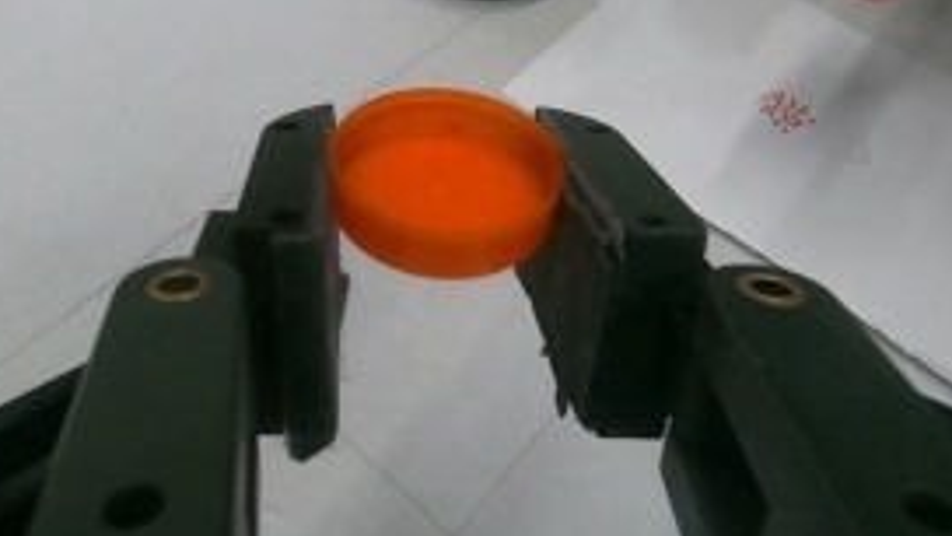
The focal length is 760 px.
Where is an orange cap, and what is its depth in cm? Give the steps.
Location: (446, 180)
Endpoints: (334, 183), (561, 183)
Size in the image = 561 - 334 = 227 px
True size ≈ 2.5 cm
Distance = focal length * true size / size in the image = 760 * 2.5 / 227 = 8.4 cm
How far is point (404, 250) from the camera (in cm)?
7.7
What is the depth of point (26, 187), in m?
0.186
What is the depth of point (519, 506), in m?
0.151
